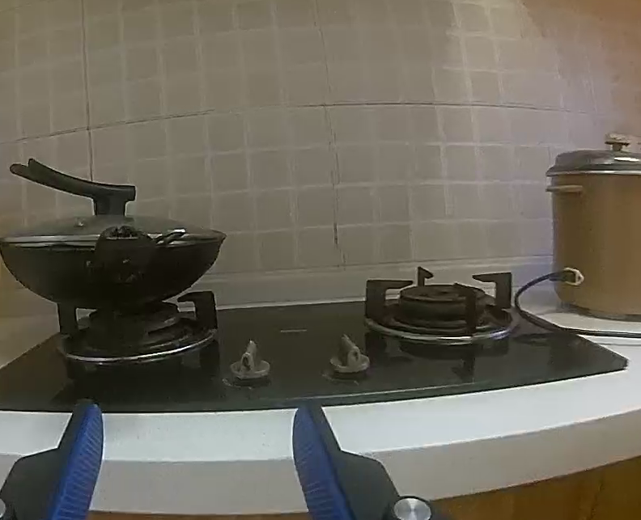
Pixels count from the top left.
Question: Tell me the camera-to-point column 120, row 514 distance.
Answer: 33.6 cm

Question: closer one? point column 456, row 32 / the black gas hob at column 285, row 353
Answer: the black gas hob at column 285, row 353

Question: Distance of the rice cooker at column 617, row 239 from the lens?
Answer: 65.7 cm

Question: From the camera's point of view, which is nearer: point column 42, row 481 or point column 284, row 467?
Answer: point column 42, row 481

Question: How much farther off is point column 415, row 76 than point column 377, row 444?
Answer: 56.0 cm

